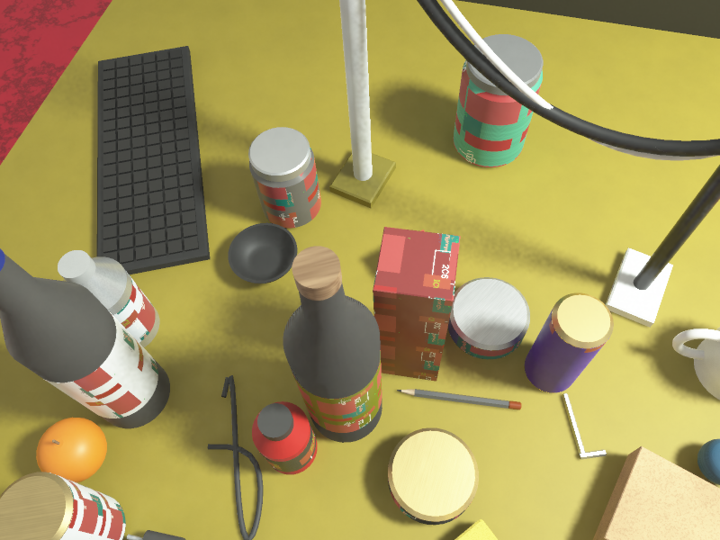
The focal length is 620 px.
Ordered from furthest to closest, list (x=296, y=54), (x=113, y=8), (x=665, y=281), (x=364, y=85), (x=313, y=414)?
1. (x=113, y=8)
2. (x=296, y=54)
3. (x=665, y=281)
4. (x=364, y=85)
5. (x=313, y=414)

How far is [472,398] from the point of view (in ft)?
2.099

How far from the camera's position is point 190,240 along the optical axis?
2.410ft

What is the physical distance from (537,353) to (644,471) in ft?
0.460

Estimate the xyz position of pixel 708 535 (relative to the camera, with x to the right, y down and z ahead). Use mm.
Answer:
(304, 231, 542)

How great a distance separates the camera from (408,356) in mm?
608

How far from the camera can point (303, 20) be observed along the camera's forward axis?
0.933m

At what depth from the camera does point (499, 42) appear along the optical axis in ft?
2.288

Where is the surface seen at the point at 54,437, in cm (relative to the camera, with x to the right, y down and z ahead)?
(-28.9, 15.9, 58.8)

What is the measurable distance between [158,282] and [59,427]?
0.197m

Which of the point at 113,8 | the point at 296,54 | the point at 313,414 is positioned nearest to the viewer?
the point at 313,414

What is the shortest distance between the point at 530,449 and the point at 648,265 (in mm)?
227

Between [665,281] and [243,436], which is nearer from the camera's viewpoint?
[243,436]

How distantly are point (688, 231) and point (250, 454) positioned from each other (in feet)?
1.547

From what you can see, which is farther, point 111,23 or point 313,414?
point 111,23

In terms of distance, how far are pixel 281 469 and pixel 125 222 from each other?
36.1 centimetres

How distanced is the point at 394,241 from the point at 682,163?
18.64 inches

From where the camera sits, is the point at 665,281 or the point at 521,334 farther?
the point at 665,281

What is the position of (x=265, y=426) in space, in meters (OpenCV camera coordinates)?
(-0.082, 0.134, 0.535)

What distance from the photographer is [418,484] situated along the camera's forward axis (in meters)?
0.575

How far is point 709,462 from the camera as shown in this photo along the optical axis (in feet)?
1.890

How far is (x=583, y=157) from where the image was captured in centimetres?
79.0

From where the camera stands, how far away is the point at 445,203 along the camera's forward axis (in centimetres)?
76.5
